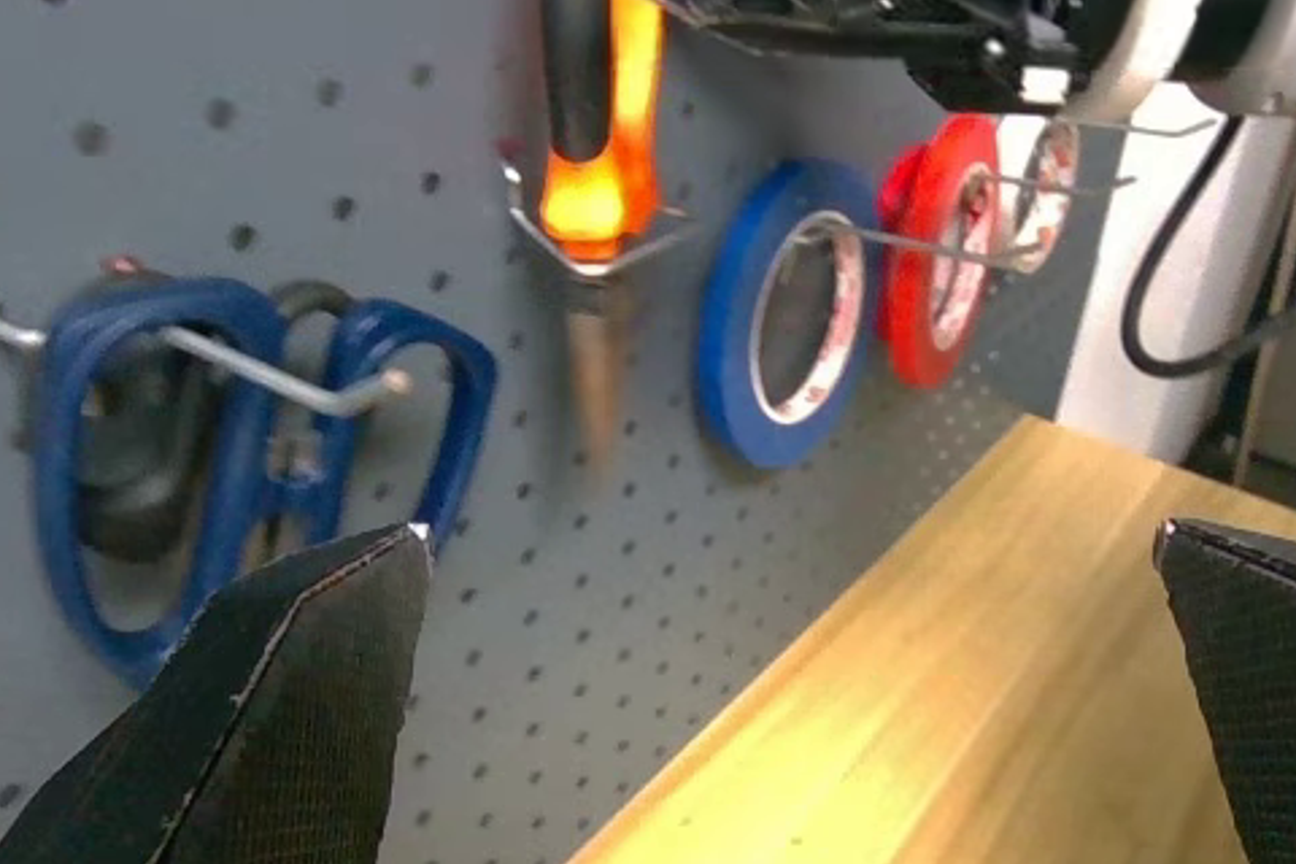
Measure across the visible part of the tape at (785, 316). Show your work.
Actual size: about 11.3 cm
Endpoints: (755, 466), (818, 162)
Size in pixels = sqrt((818 - 755)^2 + (466 - 162)^2) = 310 px
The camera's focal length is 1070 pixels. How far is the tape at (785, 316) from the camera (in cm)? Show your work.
Depth = focal length * actual size / size in pixels = 1070 * 11.3 / 310 = 39.0 cm
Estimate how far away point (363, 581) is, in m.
0.088
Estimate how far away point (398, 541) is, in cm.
9.6
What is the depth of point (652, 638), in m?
0.416
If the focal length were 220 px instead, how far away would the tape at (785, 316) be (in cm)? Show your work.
Depth = focal length * actual size / size in pixels = 220 * 11.3 / 310 = 8.0 cm
